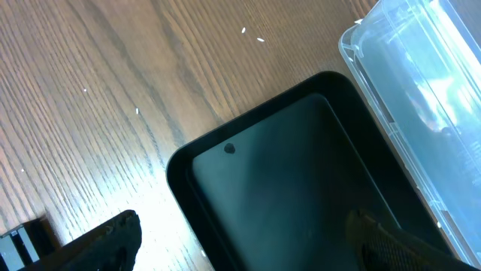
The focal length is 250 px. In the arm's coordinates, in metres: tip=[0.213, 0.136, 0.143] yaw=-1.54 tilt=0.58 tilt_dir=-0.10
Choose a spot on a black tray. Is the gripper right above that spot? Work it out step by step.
Black tray: pixel (269, 179)
Where the gripper would land: (228, 187)
Error right in the image ≈ 0.042 m
Error up in the image ≈ 0.008 m
Image right, in the arm's axes = (cos(yaw), sin(yaw)) = (cos(-1.54), sin(-1.54)) = (0.031, -1.000)
Image up, in the arm's axes = (-sin(yaw), cos(yaw)) = (1.000, 0.031)
Move = error right × image right + error up × image up = 0.042 × (0.031, -1.000) + 0.008 × (1.000, 0.031) = (0.009, -0.042) m
Target = tip + move = (0.213, 0.136) + (0.009, -0.042) = (0.222, 0.094) m
Length of the move = √(0.009² + (-0.042)²) = 0.043 m
Lined up (within 0.02 m)? 0.043 ≥ 0.02, so no
